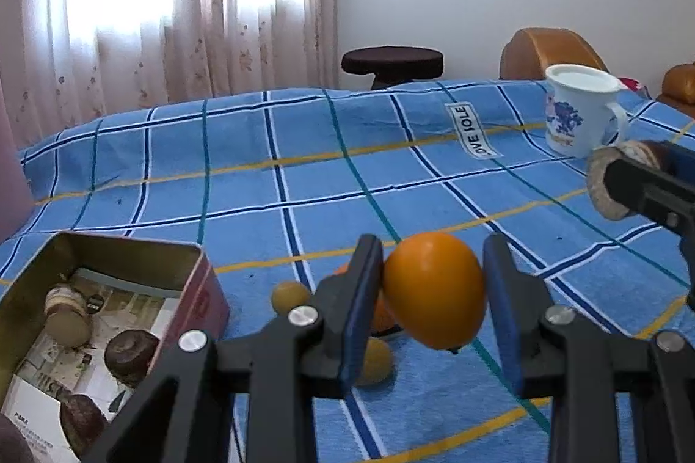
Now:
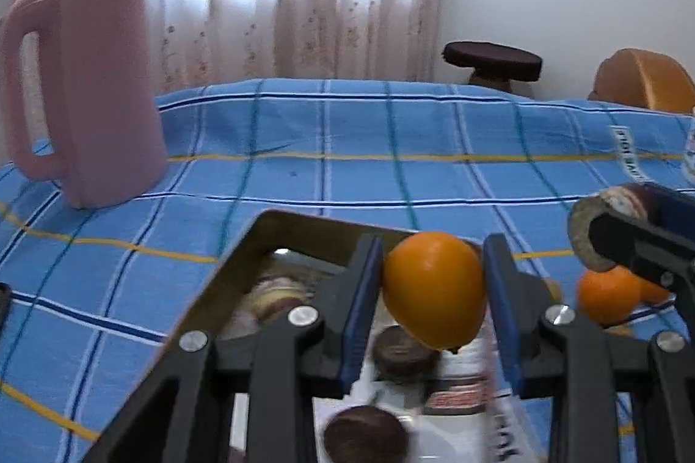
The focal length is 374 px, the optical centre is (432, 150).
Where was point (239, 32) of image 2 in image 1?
[128, 72]
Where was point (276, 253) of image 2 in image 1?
[77, 272]
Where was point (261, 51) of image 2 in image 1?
[152, 88]
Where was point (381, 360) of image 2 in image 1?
[111, 361]
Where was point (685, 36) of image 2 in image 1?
[589, 10]
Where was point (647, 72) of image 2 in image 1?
[542, 48]
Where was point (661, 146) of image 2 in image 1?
[517, 116]
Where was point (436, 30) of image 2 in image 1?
[333, 42]
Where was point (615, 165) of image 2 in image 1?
[456, 145]
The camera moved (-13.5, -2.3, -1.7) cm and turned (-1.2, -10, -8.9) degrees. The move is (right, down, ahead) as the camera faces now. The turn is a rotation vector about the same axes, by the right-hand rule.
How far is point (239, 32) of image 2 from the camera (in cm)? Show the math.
Match in image 1: (128, 72)
Lens distortion: too large to triangulate
Depth ≈ 106.4 cm
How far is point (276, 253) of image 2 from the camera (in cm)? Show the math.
Match in image 1: (77, 272)
Lens distortion: too large to triangulate
Depth ≈ 23.8 cm
